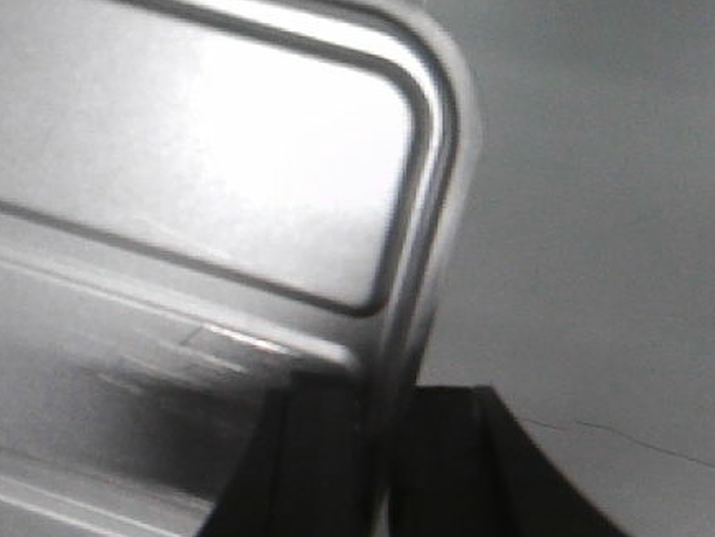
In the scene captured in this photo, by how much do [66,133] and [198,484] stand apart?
59 millimetres

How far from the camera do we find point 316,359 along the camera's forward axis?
0.397ft

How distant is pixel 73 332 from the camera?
0.423ft

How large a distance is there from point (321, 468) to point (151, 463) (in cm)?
4.8

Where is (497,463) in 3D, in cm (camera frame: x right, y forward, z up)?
(1.6, 9.6, -2.3)

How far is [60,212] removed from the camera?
0.12 m

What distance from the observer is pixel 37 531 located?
0.470 feet

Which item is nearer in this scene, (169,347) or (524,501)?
(524,501)

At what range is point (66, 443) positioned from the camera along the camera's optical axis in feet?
0.44

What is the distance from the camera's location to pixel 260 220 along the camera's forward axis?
0.12 metres

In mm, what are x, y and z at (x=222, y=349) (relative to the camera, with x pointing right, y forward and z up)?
(-20, 125, -12)

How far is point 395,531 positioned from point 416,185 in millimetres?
47

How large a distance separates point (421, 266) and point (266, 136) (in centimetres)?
3.0

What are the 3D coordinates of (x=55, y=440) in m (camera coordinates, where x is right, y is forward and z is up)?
(-0.049, 0.135, -0.028)

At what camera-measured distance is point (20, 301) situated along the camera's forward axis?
129 millimetres

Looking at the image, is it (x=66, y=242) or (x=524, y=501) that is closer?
(x=524, y=501)

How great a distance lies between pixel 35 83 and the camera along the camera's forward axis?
0.12 m

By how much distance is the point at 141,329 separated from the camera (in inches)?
4.98

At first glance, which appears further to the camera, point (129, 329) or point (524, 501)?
point (129, 329)

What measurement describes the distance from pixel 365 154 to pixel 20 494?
0.08 meters

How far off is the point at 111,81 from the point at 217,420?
5.4 cm
